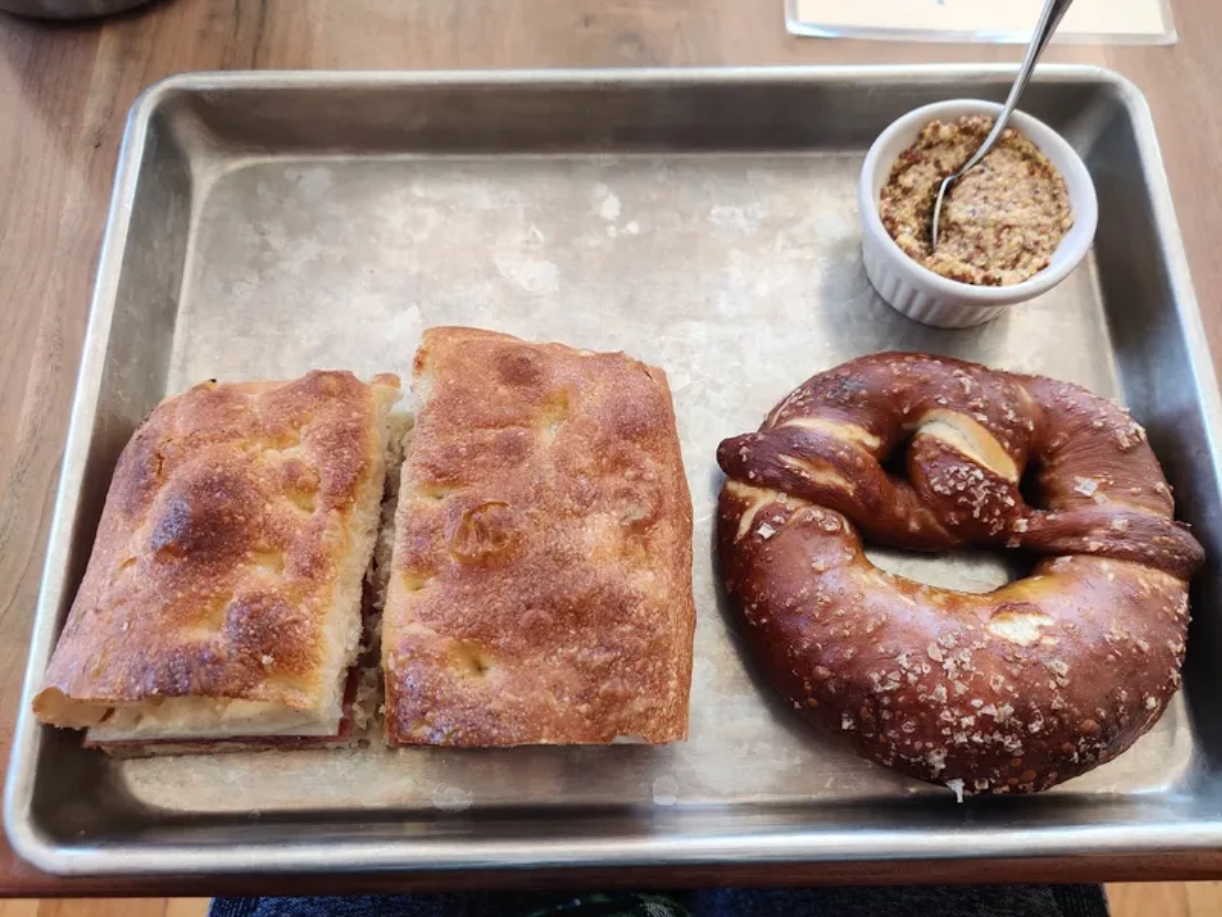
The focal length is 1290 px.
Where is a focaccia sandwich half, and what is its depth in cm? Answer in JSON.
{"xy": [538, 550], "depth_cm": 34.2}
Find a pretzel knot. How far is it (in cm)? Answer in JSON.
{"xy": [938, 642], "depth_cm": 35.0}
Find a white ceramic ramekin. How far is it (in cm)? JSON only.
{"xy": [950, 292], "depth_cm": 39.0}
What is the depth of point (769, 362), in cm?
42.5
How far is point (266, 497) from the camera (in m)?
0.35
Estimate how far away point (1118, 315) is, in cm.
43.1
